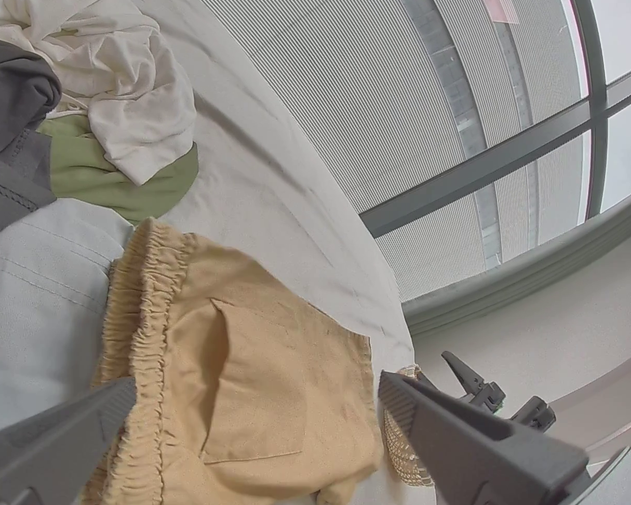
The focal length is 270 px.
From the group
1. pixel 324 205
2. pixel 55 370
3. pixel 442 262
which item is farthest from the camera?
pixel 442 262

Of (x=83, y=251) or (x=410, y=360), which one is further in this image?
(x=410, y=360)

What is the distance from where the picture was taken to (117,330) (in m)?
0.102

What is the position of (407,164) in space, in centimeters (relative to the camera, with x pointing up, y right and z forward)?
(43.9, 48.0, 133.9)

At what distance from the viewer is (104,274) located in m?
0.125

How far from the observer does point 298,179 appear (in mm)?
591

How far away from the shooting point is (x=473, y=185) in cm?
129.2

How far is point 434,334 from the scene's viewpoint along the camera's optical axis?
1.997 m

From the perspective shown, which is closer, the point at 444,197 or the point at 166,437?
the point at 166,437

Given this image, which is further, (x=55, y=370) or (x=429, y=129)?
(x=429, y=129)

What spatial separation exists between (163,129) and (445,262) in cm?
178.2

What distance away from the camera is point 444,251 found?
1.631 meters

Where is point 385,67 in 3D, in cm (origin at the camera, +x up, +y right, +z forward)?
(76.3, 32.6, 100.1)

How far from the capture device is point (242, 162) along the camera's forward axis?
392mm

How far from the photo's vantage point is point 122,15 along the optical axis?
13.8 cm

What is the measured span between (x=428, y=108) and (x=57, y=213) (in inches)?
54.89

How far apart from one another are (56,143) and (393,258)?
1.664 metres

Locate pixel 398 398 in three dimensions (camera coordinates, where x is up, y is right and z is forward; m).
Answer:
(-0.051, 0.031, 0.090)

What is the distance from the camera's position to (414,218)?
142.8 cm

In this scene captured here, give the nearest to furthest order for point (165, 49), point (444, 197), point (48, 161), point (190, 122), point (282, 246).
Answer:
point (48, 161), point (165, 49), point (190, 122), point (282, 246), point (444, 197)

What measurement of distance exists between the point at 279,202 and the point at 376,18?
38.57 inches

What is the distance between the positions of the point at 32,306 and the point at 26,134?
0.108m

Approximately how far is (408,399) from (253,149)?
0.448m
